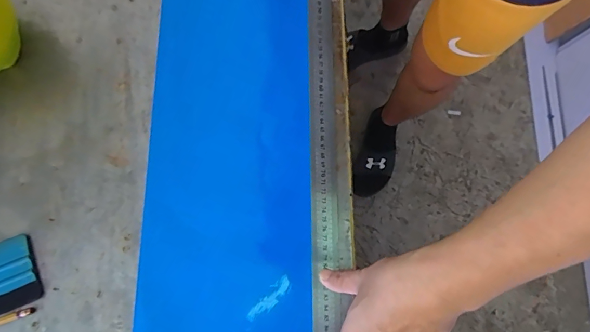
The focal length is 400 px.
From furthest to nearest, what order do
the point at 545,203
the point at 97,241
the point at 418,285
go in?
1. the point at 97,241
2. the point at 418,285
3. the point at 545,203

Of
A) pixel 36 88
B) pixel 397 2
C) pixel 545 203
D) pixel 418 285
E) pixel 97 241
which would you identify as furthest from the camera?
pixel 397 2

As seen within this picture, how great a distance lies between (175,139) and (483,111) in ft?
3.41

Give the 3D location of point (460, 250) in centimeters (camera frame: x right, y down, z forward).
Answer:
(11.6, 6.0, 27.4)

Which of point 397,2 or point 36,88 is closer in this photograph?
point 36,88

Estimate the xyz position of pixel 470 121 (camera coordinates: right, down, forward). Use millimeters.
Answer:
(538, -134, 1215)

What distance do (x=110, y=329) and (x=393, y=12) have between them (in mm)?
997

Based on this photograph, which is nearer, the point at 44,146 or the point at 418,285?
the point at 418,285

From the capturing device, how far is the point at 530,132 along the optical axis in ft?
3.90

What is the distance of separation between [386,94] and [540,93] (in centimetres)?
47.5

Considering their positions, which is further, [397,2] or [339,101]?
[397,2]

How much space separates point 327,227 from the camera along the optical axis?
0.41 metres

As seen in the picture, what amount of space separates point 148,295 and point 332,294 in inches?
7.69

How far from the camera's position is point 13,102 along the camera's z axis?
1.493 ft

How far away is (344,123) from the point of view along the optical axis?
0.44 meters

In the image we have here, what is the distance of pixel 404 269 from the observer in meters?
0.29

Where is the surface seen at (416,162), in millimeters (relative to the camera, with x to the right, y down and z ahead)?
(365, -8, 1187)

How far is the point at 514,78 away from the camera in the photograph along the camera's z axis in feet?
4.05

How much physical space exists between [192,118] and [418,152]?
33.32 inches

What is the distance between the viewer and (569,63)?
1204 millimetres

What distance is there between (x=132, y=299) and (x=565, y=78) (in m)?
1.34

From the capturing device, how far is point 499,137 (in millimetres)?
1199

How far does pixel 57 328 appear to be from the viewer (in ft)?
1.30
